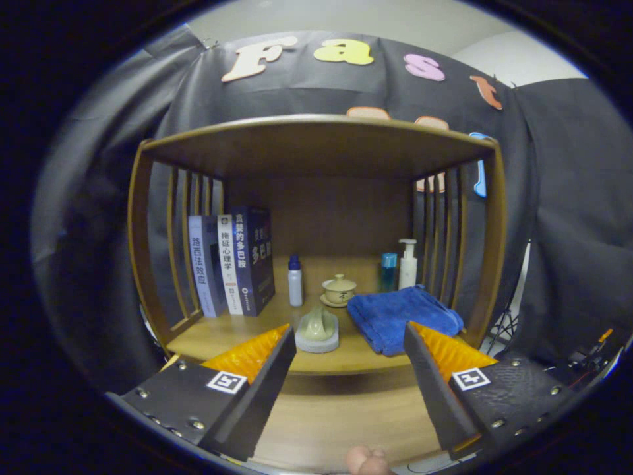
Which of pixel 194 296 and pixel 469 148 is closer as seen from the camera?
pixel 469 148

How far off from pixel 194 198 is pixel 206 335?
1.080 feet

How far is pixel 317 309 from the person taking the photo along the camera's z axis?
36.7 cm

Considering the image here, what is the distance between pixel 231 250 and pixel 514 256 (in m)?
1.048

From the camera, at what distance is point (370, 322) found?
317mm

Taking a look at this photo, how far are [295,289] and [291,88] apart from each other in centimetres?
72.9

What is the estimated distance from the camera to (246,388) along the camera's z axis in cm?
6.6

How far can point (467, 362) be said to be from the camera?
0.068m

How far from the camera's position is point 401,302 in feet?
1.243

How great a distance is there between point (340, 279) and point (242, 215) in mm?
277

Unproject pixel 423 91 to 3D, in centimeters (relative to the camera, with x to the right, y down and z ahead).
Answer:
(38.0, -67.5, 57.7)

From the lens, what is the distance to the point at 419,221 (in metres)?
0.528

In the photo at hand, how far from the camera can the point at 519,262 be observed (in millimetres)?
640

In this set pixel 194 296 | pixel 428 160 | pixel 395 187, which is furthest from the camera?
pixel 395 187

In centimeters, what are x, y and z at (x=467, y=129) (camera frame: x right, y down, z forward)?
(56.4, -50.8, 59.3)

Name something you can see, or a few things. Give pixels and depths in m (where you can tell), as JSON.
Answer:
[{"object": "round grey holder", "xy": [317, 334], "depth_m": 0.309}, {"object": "folded blue towel", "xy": [403, 319]}, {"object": "lidded cup", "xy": [338, 291], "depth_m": 0.462}, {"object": "top board", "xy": [320, 142], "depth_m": 0.312}]

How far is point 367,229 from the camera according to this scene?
58.3 centimetres

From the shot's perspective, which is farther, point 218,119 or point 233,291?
point 218,119
